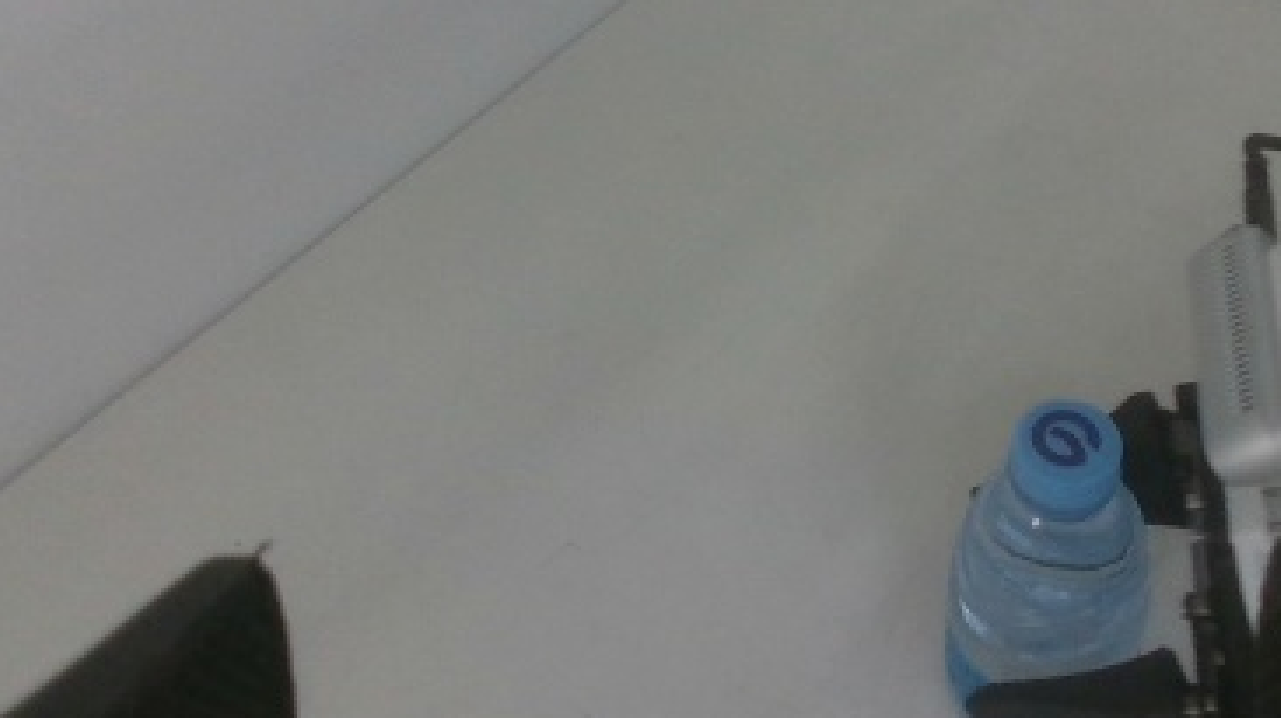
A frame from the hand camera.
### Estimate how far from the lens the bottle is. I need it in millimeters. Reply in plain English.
I'd say 482 mm.

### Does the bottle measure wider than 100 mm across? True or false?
false

